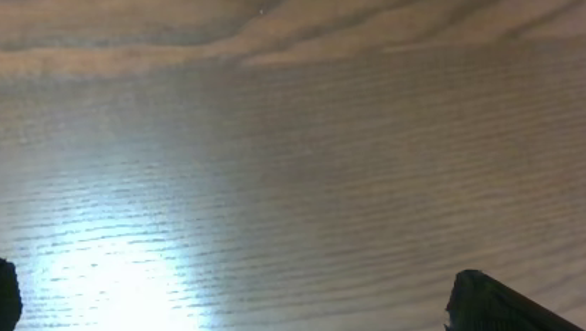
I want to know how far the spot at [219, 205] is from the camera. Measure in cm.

Estimated at 25.5 centimetres.

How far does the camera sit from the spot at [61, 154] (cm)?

Roughly 23.5 centimetres.

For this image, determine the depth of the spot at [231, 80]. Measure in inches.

Depth: 9.5 inches.

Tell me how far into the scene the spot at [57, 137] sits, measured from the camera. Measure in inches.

I'd estimate 9.1 inches.

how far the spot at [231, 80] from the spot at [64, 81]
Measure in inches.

Just about 3.5 inches.

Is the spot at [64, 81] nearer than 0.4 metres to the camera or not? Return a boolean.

true

